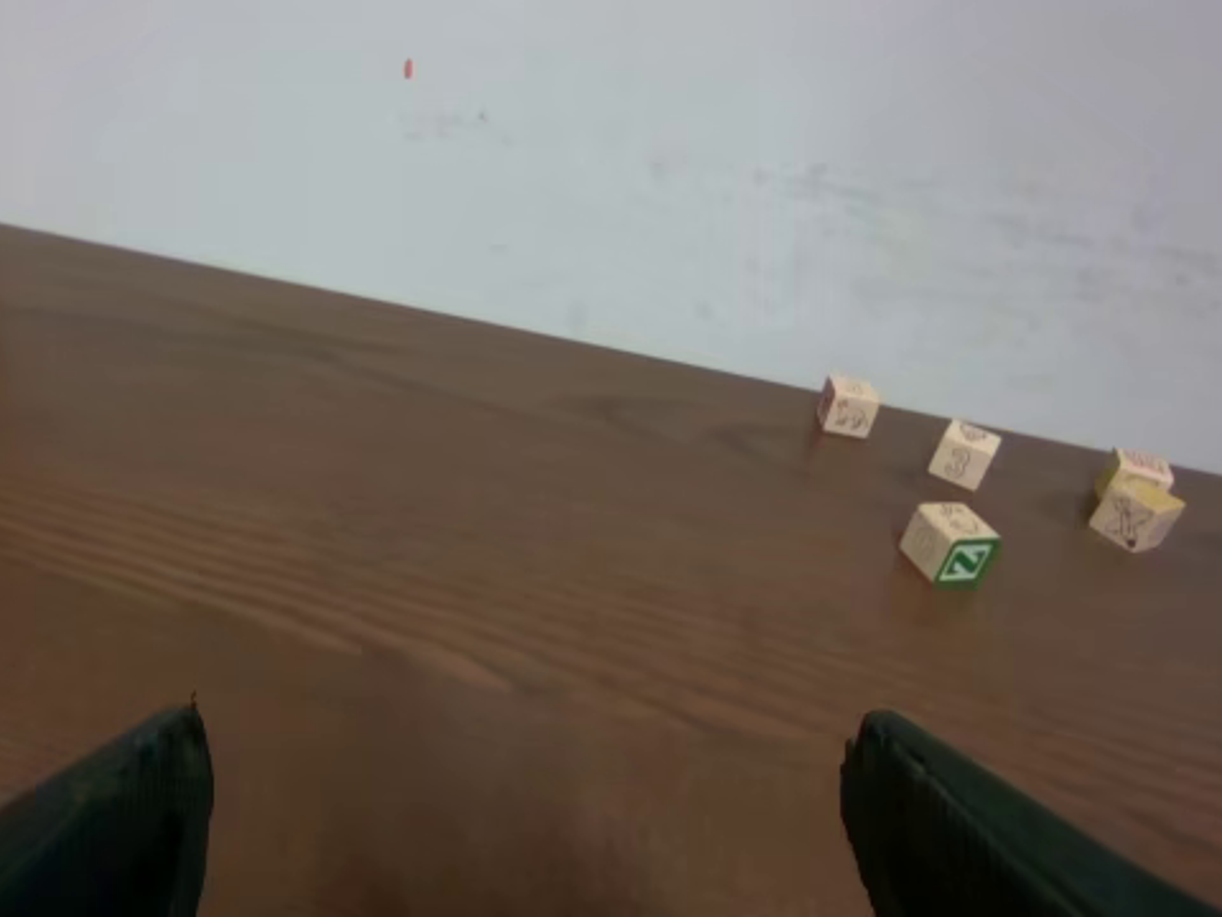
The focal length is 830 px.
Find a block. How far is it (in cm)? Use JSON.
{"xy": [950, 543], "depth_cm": 41.2}
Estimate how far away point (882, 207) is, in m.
0.54
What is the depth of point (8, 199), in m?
0.65
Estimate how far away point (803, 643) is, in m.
0.37
